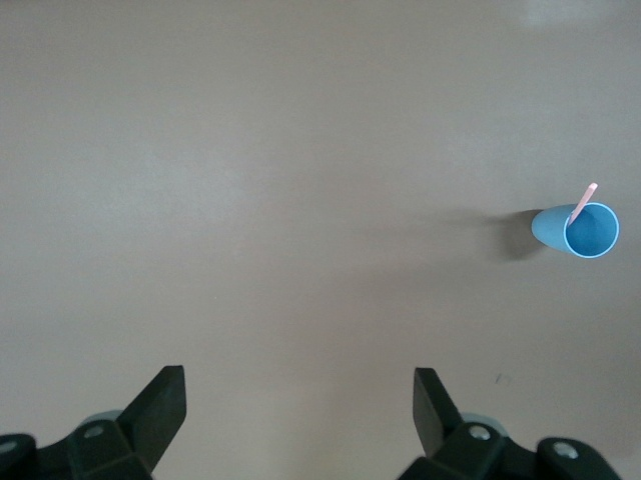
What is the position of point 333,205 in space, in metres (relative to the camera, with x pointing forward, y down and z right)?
(0.618, -0.062, 0.015)

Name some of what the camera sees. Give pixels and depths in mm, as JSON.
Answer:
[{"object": "blue cup", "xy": [581, 230], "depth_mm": 580}, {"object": "chopstick", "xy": [581, 203], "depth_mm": 501}]

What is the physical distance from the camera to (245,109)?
600 millimetres

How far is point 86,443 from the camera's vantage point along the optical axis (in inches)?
4.01

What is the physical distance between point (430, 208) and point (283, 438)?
45.7 cm

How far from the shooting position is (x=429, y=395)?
128 millimetres

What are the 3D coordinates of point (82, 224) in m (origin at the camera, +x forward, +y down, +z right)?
(0.611, -0.032, -0.383)

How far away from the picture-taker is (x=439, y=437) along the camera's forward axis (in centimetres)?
11.7

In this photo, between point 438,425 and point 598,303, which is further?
point 598,303

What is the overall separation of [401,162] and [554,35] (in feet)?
1.01

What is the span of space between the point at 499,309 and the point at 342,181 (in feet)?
1.10

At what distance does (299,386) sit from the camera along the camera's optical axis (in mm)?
648

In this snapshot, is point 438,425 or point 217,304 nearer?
point 438,425

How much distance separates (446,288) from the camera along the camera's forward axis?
637 millimetres

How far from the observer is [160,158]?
1.983ft

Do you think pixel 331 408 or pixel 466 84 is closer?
pixel 466 84

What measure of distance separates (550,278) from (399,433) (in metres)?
0.36

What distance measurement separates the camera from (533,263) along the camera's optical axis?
2.086 feet
